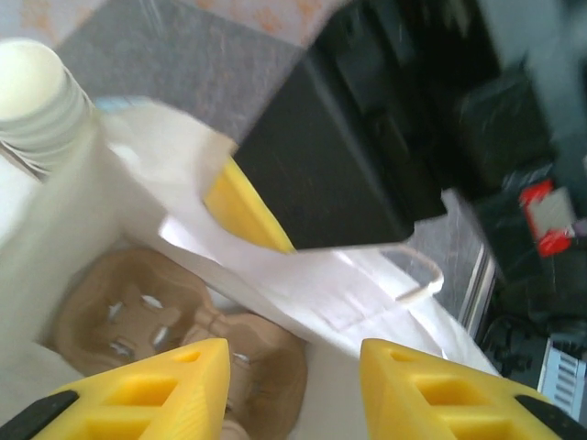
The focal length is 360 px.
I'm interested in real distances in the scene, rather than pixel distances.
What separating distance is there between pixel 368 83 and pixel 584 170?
4.8 centimetres

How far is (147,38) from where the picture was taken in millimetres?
585

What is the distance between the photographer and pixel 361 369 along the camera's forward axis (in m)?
0.091

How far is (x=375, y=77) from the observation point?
8.7cm

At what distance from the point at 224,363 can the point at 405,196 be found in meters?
0.065

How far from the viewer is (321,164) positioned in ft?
0.310

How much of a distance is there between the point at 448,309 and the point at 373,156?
38.7 centimetres

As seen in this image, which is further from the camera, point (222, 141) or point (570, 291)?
point (570, 291)

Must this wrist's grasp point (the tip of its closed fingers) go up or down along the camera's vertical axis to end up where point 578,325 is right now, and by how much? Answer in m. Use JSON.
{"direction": "down", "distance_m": 0.053}

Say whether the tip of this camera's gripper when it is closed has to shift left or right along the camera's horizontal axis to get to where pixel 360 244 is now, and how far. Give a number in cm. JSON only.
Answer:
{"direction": "right", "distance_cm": 2.0}

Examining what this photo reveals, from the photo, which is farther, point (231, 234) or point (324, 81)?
point (231, 234)

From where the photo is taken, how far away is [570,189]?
2.60 inches

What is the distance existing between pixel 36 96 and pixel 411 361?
35.4 cm

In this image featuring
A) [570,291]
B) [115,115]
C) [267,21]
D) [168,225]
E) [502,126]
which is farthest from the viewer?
[267,21]

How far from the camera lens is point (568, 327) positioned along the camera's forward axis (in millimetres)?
305

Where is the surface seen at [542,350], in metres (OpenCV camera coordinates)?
(0.283, 0.145, 0.398)

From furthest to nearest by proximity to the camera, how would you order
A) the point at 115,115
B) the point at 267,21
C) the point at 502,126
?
1. the point at 267,21
2. the point at 115,115
3. the point at 502,126

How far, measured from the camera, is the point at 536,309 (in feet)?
1.042

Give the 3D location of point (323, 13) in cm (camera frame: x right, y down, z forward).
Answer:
(5.5, -33.4, 57.7)

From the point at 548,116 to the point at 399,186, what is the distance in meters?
0.042

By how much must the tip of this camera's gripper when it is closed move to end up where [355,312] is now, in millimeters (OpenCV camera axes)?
(28, 5, 64)

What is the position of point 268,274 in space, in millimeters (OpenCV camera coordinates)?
(-9, 24, 159)

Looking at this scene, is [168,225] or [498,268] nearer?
[498,268]

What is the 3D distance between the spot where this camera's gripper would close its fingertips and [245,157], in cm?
5.4

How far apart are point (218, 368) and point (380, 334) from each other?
9.6 centimetres

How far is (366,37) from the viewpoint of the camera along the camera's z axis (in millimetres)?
83

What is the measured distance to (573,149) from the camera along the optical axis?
62mm
